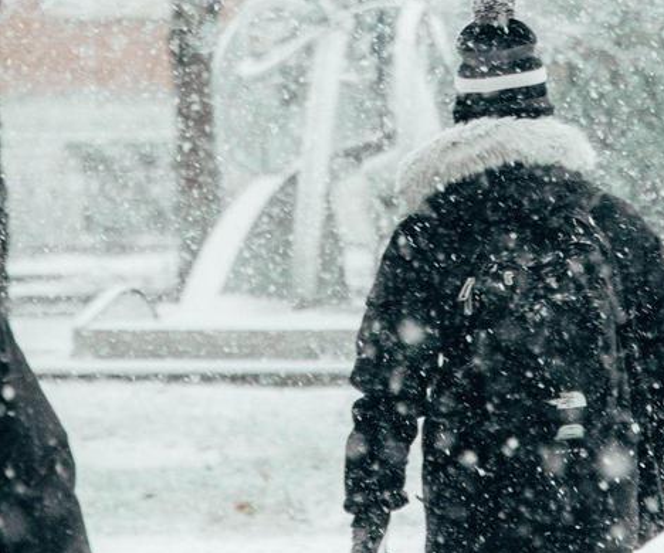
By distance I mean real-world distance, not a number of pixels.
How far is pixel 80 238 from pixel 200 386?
18.3 meters

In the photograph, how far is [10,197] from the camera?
41.0 metres

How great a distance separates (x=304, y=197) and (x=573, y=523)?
59.5 ft

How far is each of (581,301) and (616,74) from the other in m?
28.9

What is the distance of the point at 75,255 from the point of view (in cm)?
4009

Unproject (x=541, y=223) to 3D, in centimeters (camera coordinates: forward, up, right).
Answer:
(732, 10, 38)

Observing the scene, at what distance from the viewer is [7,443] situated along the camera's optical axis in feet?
18.4

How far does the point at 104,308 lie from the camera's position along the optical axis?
24896mm

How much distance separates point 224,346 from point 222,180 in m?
15.7

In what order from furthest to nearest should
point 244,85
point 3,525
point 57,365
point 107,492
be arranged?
point 244,85 → point 57,365 → point 107,492 → point 3,525

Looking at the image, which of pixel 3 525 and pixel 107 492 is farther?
pixel 107 492

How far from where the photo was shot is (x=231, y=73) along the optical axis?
1562 inches

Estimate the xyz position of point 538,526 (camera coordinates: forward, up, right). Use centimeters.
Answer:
(718, -45, 37)

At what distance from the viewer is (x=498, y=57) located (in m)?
7.56

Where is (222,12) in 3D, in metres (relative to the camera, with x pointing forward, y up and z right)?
(39.66, 2.61, -1.08)

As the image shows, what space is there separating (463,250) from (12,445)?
1920 millimetres

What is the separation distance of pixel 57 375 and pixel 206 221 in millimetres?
9738

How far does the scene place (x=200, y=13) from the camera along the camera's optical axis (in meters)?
31.3

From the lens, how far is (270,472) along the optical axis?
17.9 meters

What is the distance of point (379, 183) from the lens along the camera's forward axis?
26.0 m

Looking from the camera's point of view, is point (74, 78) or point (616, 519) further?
point (74, 78)

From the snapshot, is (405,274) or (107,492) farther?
(107,492)

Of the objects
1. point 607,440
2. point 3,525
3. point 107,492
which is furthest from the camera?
point 107,492
